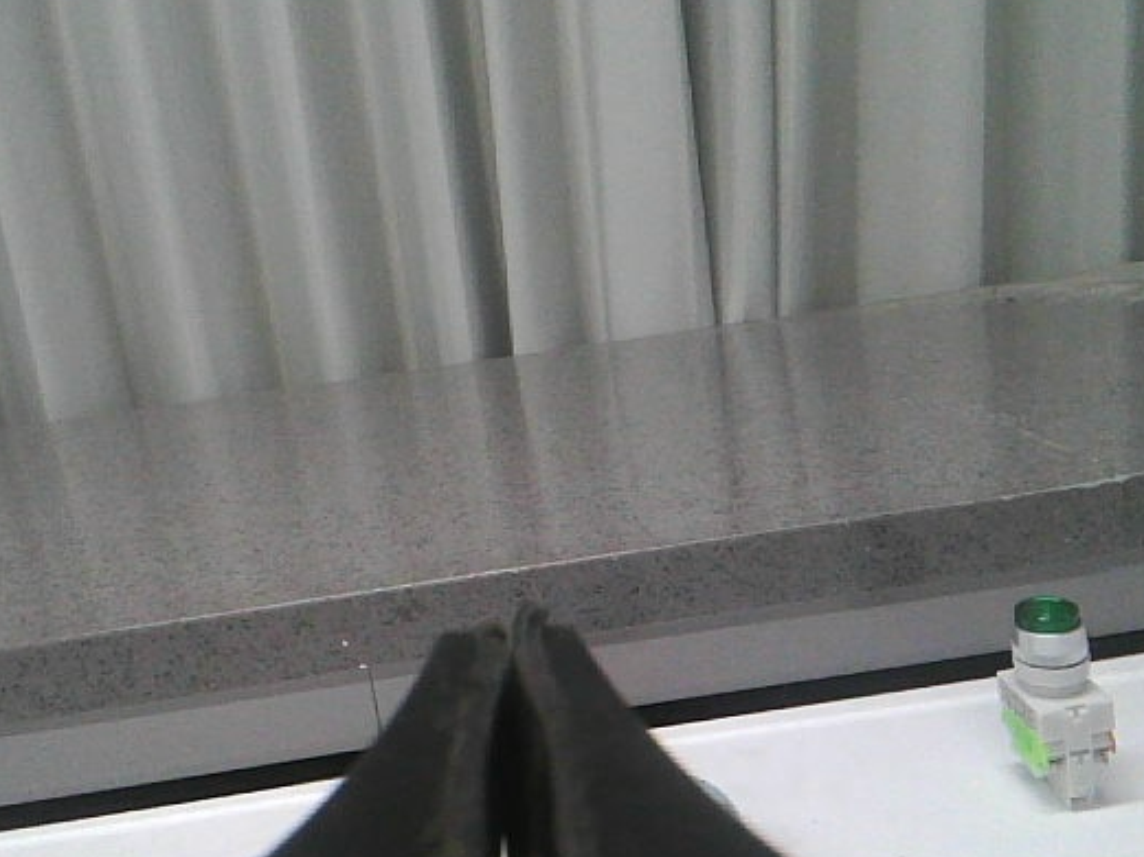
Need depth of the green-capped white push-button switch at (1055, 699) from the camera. 432 mm
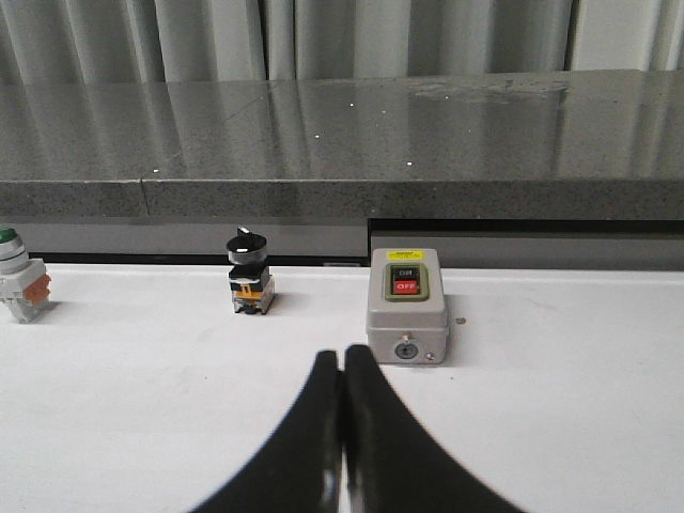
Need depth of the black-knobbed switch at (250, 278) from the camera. 451 mm
